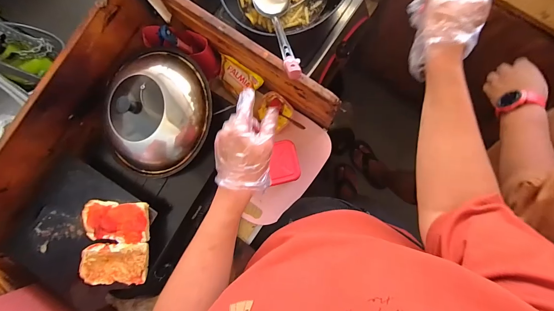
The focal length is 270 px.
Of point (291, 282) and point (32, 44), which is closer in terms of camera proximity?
point (291, 282)

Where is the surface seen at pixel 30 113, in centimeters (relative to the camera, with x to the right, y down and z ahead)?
(-55.3, -9.5, 60.0)

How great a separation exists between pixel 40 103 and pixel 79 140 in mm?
168

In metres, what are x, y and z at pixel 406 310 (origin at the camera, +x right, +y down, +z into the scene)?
(0.109, 0.130, 0.225)

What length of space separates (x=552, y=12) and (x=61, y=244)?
54.31 inches

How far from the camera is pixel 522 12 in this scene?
0.690 metres

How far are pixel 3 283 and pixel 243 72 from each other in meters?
0.824

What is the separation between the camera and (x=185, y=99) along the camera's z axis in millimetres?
653

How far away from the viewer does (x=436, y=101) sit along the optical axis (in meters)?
0.396

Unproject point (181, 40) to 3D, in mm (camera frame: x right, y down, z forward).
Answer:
(-245, -295, 687)

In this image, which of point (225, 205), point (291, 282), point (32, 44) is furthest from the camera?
point (32, 44)

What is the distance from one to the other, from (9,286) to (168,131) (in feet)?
1.912

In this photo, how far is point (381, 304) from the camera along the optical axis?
0.239 metres

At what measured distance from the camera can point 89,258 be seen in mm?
637

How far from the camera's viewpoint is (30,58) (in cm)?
138.2

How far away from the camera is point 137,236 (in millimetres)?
630

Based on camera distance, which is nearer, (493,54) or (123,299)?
(123,299)

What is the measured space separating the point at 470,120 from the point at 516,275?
221 mm

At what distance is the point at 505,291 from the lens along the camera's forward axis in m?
0.205

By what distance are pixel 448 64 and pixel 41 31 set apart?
207.4cm

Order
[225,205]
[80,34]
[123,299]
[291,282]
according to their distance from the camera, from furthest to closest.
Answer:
1. [123,299]
2. [80,34]
3. [225,205]
4. [291,282]

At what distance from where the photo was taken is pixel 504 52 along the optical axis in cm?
80.0

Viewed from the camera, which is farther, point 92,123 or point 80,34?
point 92,123
